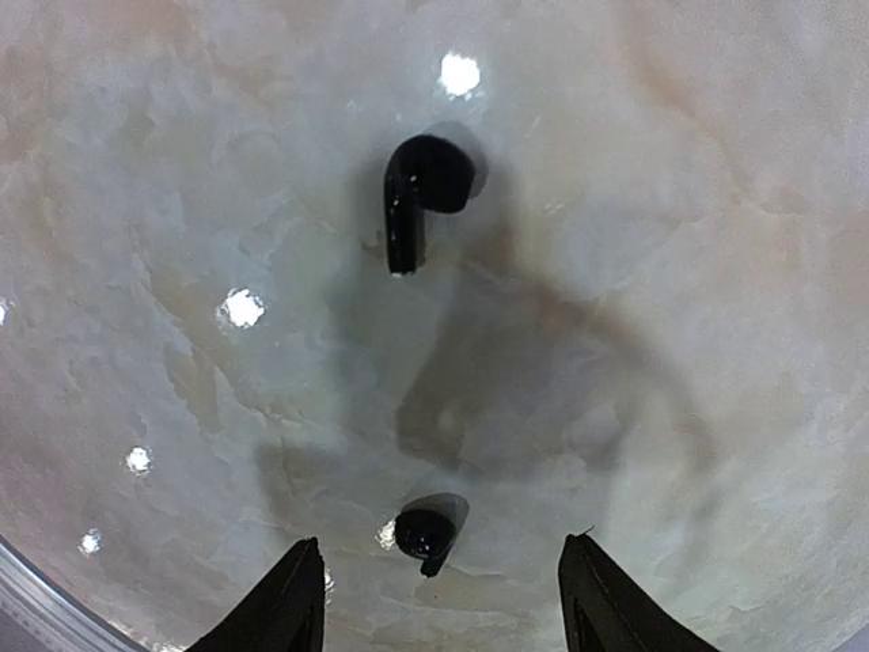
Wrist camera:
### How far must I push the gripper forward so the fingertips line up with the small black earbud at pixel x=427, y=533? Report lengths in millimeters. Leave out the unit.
25

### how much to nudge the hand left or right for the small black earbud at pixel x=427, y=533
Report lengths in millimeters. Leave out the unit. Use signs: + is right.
-4

